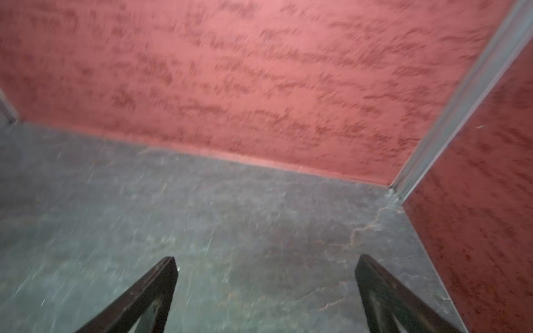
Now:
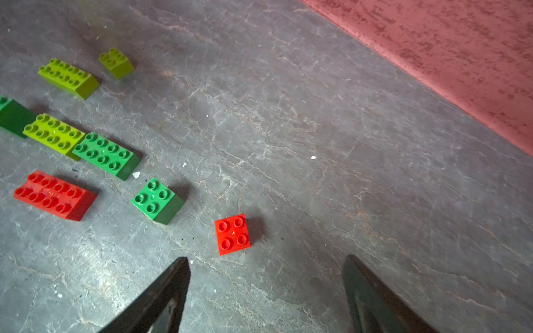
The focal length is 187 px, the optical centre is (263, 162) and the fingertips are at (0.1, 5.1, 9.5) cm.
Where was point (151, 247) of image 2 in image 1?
out of view
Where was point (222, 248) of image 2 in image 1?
out of view
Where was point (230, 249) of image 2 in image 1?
out of view
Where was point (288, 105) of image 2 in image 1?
[143, 236]
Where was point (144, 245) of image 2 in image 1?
out of view
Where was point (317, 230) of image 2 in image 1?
out of view
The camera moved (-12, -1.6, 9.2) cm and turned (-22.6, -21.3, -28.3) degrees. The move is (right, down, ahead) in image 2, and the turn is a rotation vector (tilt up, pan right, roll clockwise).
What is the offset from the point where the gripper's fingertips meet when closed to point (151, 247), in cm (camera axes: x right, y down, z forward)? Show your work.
In image 1: out of view, so can't triangulate
Depth ≈ 21.2 cm
Right of the camera ≈ -12.7 cm
Down from the camera ≈ 8.9 cm
From the fingertips = (right, down, depth) - fingertips = (-12.7, 8.9, 21.2) - (0.1, 5.1, 9.5) = (-12.8, 3.8, 11.7) cm
If I closed now, would that point be between the fingertips? no
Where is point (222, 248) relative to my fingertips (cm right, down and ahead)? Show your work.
In image 1: out of view, so can't triangulate
Depth ≈ 18.0 cm
Right of the camera ≈ -4.0 cm
Down from the camera ≈ 7.7 cm
From the fingertips = (right, down, depth) - fingertips = (-4.0, 7.7, 18.0) - (0.1, 5.1, 9.5) = (-4.1, 2.6, 8.5) cm
If I closed now, would that point be between the fingertips? no
